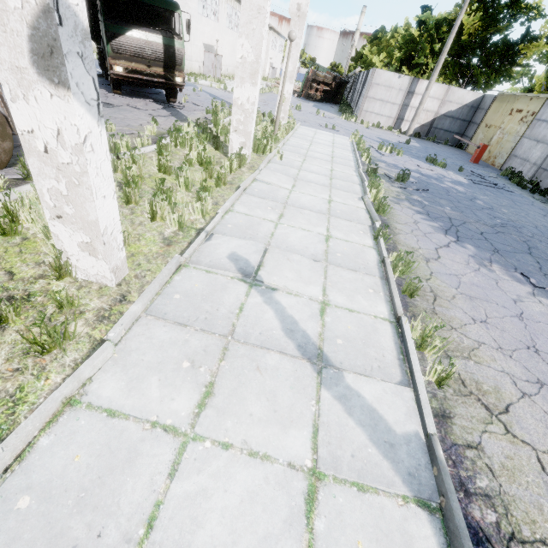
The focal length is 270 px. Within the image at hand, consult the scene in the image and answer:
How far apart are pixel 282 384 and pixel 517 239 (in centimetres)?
814

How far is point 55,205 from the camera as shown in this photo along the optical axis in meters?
2.69

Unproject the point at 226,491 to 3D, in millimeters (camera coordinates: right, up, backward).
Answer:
(-330, -1515, -1905)

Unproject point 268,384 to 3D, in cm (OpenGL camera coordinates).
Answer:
(-5, -105, -260)

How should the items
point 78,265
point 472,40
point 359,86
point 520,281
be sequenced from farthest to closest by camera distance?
point 359,86 > point 472,40 > point 520,281 > point 78,265

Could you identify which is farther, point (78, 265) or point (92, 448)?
point (78, 265)

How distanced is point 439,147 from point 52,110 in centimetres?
2399

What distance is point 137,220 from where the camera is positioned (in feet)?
14.6

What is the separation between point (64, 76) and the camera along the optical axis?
2.01 m

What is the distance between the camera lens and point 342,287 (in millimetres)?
4070

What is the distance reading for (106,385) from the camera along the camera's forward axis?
2314mm

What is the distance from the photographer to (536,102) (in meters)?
15.3

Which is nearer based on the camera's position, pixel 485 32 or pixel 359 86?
pixel 485 32

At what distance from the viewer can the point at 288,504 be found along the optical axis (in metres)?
1.92

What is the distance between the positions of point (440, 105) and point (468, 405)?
85.9 feet

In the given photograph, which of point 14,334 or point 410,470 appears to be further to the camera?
point 14,334

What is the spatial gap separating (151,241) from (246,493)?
132 inches

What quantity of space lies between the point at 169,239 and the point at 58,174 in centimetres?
180

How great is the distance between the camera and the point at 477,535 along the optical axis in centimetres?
198

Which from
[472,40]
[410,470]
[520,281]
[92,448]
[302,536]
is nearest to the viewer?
[302,536]

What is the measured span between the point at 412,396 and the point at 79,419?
2.94 m

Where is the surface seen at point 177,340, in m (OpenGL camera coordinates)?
(-0.99, -0.68, -2.80)

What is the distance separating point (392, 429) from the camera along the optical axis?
8.01ft
